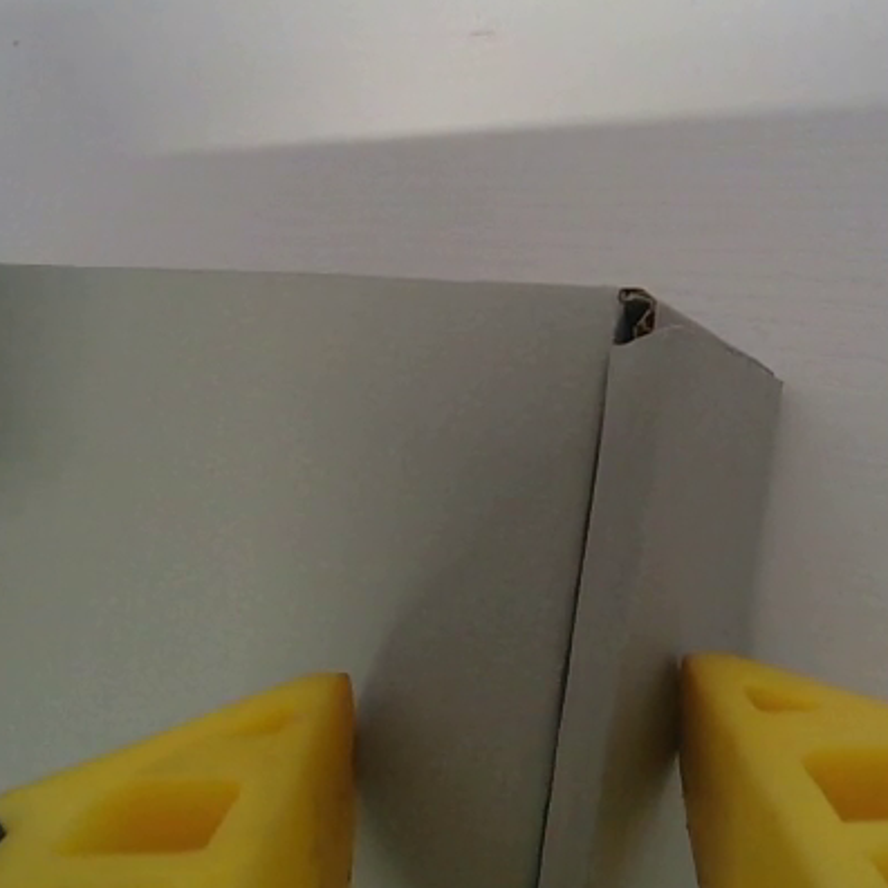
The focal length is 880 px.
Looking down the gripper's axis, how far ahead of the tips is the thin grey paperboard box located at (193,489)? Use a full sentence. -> The axial distance from the jaws to the thin grey paperboard box is 2.6cm.
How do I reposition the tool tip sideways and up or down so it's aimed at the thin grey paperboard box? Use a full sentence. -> For a straight-on approach to the thin grey paperboard box, shift the end effector 4.0cm left and 1.0cm up.
